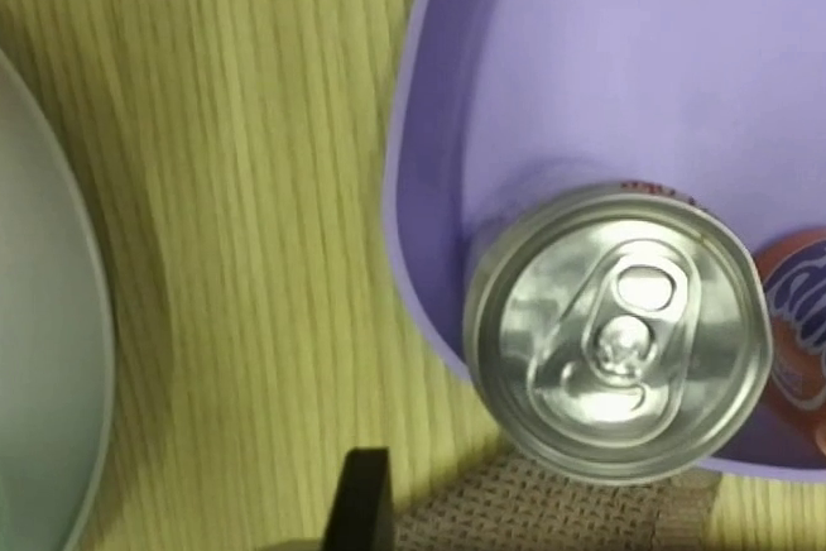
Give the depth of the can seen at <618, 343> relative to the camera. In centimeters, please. The camera sees the can seen at <618, 343> at a depth of 17.4 centimeters.
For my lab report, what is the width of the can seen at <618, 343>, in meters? The real-world width of the can seen at <618, 343> is close to 0.056 meters.
